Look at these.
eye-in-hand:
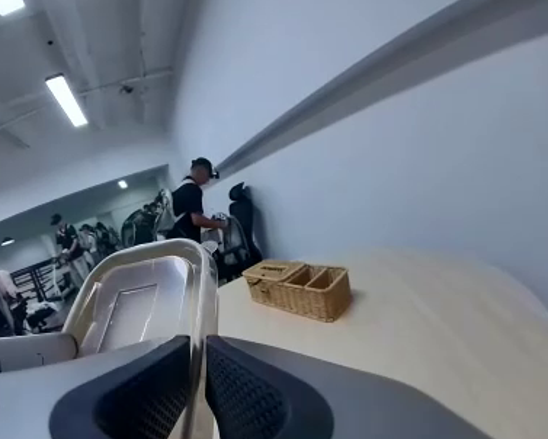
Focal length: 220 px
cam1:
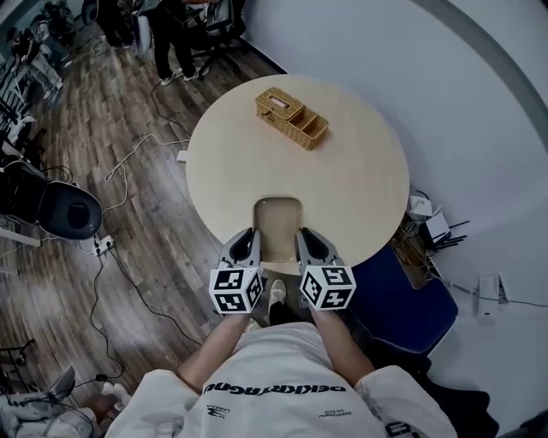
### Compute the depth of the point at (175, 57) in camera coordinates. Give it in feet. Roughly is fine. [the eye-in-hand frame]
Somewhere near 7 ft.

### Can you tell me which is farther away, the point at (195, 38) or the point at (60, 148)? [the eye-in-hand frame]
Probably the point at (60, 148).

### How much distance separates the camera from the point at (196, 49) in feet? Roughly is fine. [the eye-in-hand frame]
The camera is 6 ft from the point at (196, 49).

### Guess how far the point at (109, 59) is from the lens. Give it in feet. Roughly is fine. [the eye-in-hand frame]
The depth is 6 ft.

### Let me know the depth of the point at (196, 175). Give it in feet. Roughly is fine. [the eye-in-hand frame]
The point at (196, 175) sits about 6 ft away.

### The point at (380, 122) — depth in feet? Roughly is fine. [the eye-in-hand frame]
3 ft.

